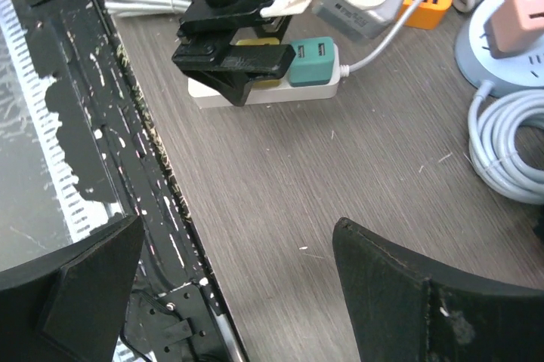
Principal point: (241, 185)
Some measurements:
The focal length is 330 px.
where's the teal plug relative to the fingertips? xyz in centimeters, axes x right, y down, z forward 6.4, -12.8, 13.7
I'm trying to figure out where the round socket is compared to the tips of the gripper fingers. Can you give me x, y, z in centimeters? The axes follow the camera: x right, y down, z forward. 25.3, -12.8, 15.5
From the gripper's fingertips, what is the position of the white strip, in centimeters? Axes: x right, y down, z forward. 5.2, -11.6, 19.2
